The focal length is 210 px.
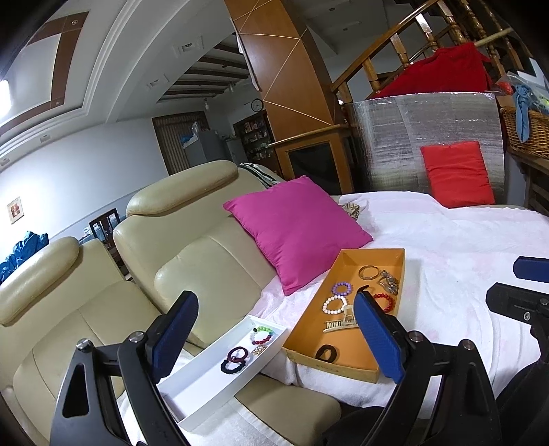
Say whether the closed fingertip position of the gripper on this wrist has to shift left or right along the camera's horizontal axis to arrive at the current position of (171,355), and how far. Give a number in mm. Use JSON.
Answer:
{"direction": "left", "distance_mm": 46}

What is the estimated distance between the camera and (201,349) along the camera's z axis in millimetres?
540

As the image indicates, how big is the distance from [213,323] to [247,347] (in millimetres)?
131

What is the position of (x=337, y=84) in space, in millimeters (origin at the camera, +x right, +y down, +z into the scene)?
(400, -951, 1033)

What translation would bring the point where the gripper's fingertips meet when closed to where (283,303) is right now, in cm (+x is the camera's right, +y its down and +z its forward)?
(2.9, 15.9, 44.5)

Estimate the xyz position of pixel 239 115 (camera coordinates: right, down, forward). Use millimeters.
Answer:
(-884, -3135, 4819)

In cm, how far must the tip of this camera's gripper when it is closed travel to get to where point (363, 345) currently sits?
35.2

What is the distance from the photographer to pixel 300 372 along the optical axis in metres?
0.385

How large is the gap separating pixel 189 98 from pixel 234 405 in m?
4.911

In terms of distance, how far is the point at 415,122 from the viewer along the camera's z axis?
0.866 meters

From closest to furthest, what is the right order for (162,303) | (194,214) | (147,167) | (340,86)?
1. (162,303)
2. (194,214)
3. (340,86)
4. (147,167)

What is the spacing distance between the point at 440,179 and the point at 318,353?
1.042m

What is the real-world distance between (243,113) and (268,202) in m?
5.127

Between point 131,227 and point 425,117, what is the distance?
148.4 centimetres

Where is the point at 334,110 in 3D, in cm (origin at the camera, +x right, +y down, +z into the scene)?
(35.0, -71.4, 102.1)

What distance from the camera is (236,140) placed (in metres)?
4.787

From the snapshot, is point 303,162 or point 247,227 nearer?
point 247,227

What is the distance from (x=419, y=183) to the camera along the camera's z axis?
40.67 inches

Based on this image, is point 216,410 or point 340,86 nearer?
point 216,410

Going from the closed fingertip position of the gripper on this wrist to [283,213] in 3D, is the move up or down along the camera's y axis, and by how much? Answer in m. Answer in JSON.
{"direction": "up", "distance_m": 0.103}

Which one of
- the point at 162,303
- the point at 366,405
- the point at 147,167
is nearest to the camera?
the point at 366,405

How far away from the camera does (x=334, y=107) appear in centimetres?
102.6

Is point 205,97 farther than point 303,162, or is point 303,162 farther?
point 205,97

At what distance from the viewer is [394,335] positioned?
0.068 metres

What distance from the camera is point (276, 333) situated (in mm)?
483

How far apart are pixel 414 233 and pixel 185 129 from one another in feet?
15.989

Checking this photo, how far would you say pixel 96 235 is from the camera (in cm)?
151.7
